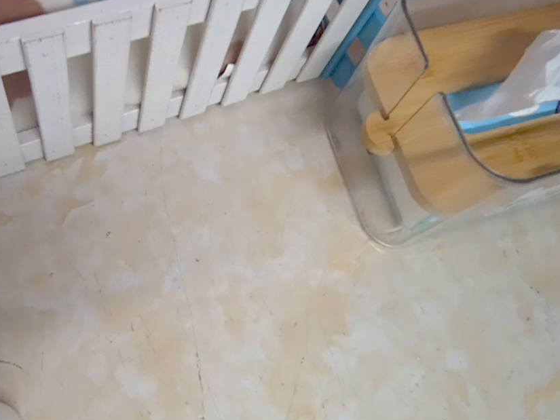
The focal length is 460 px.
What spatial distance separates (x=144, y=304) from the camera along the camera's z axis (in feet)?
0.851

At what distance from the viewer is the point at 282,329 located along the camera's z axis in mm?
288

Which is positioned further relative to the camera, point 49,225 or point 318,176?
point 318,176

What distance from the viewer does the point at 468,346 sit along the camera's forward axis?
33.4cm

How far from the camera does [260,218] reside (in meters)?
0.310

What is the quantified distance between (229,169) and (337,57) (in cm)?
10.9

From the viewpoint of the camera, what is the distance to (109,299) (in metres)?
0.252

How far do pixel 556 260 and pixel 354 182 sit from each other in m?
0.162

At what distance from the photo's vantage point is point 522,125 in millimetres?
319

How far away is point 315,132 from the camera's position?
1.151ft

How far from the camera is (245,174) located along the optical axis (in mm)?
317

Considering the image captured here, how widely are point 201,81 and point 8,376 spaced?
0.647ft

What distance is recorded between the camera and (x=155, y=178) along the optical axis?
0.956 ft

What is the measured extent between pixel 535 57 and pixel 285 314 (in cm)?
19.4

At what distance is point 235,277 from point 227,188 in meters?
0.057

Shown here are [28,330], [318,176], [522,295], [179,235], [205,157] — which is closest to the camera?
[28,330]

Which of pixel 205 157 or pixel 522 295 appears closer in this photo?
pixel 205 157

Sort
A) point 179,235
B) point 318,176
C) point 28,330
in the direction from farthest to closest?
1. point 318,176
2. point 179,235
3. point 28,330

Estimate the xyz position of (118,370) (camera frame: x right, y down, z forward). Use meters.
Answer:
(-0.091, 0.086, 0.240)

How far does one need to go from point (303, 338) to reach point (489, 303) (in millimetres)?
138

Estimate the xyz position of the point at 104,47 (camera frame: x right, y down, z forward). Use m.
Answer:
(-0.084, -0.073, 0.213)

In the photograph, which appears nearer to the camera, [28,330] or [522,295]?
[28,330]

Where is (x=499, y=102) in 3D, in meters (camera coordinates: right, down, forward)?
(0.116, -0.055, 0.305)
